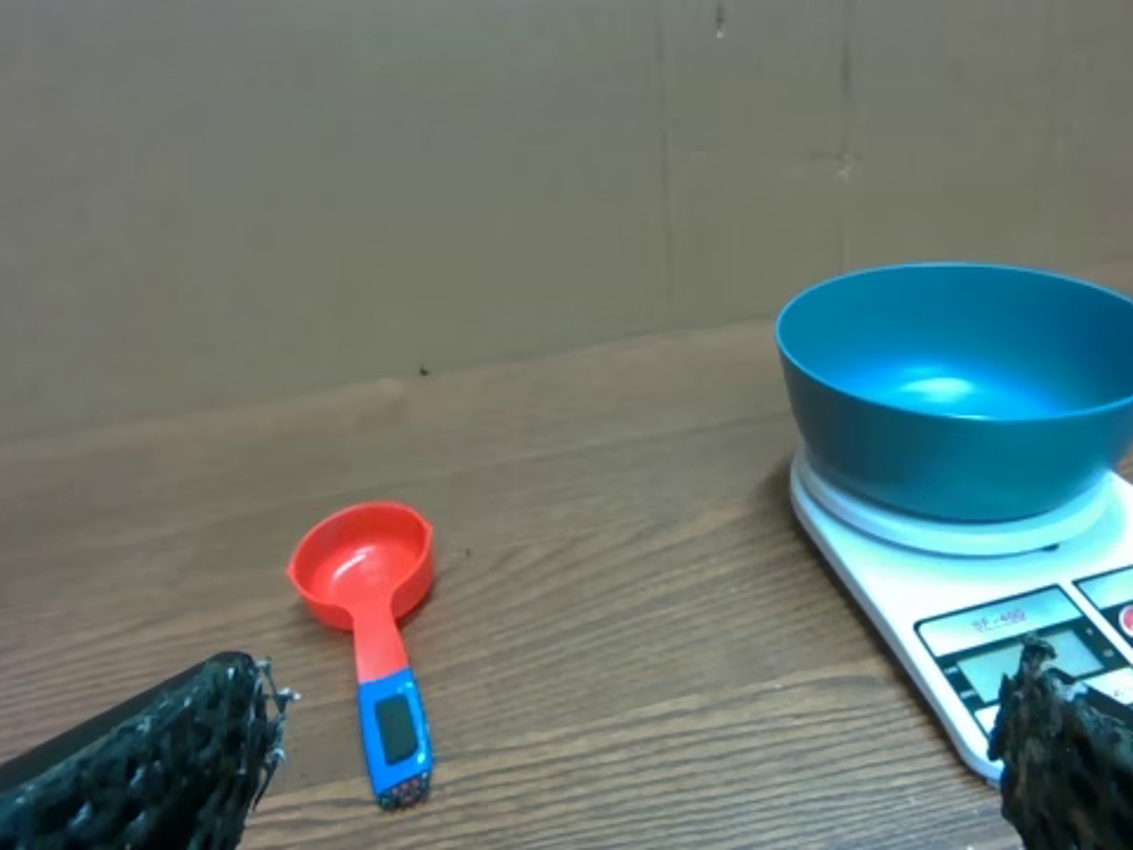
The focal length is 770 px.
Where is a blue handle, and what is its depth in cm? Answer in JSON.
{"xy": [395, 728], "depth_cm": 28.4}
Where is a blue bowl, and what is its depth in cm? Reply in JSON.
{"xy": [978, 374], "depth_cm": 41.1}
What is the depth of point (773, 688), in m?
0.306
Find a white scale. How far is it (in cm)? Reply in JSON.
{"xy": [1103, 577], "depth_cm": 31.1}
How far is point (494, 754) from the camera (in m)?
0.291
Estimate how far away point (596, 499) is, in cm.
43.0
